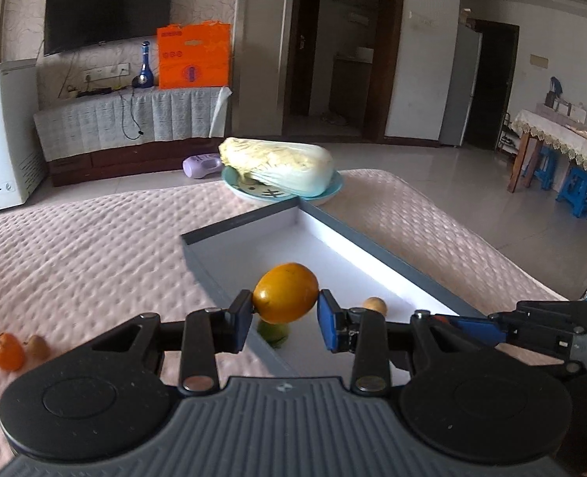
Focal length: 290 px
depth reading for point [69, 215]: 37cm.
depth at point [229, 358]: 23cm.
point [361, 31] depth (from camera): 285cm.
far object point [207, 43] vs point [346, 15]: Point [346, 15].
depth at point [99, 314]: 24cm.
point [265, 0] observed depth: 152cm.
